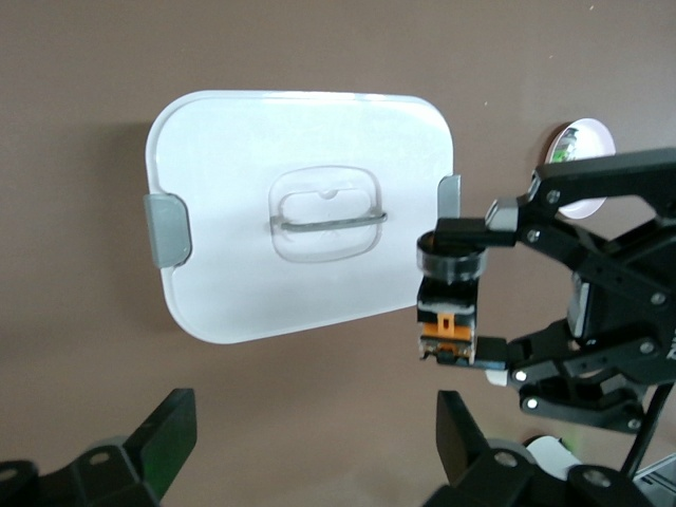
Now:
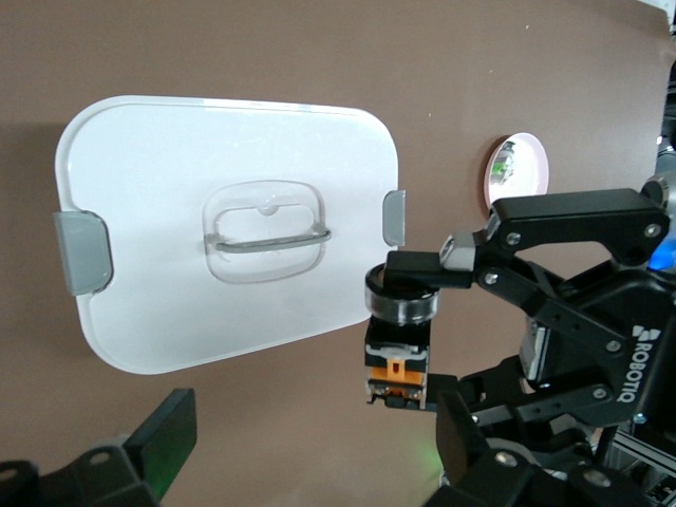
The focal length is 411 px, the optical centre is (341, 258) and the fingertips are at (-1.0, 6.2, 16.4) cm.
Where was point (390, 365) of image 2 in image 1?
[440, 321]
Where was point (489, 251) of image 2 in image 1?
[531, 211]
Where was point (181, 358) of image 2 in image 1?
[250, 330]
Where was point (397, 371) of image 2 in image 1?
[447, 326]
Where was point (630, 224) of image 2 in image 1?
[668, 178]
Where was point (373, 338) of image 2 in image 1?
[424, 295]
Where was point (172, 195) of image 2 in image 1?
[242, 180]
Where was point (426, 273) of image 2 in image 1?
[471, 233]
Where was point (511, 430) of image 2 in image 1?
[560, 388]
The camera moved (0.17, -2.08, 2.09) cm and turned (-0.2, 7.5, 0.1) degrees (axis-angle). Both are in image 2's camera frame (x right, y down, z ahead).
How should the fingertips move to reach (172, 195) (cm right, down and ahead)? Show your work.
Same point in image 1: (242, 180)
Lens distortion: small
Corrected for the turn = (242, 180) rotated by (0.2, -7.5, -0.1) degrees = (183, 175)
Parallax in y = 175 − 195 = -20 px
Pixels from centre = 175 − 258 = -83 px
Depth = (focal length × move down − pixels from centre × move ahead) / parallax = (411 × (-2.08) − (-83) × 2.09) / (-20) = (-854.88 − (-173.47)) / (-20) = -681.41 / (-20) = 34.1 cm
Right of the camera = (x − centre x) × depth / focal length = (172 − 341) × 34.1 / 411 = -14.0 cm
Down from the camera = (y − centre y) × depth / focal length = (195 − 258) × 34.1 / 411 = -5.2 cm
Offset = (right, down, depth) − fingertips = (-14.0, -5.2, 34.1) − (-1.0, 6.2, 16.4) = (-13.0, -11.4, 17.7) cm
Between the fingers? no
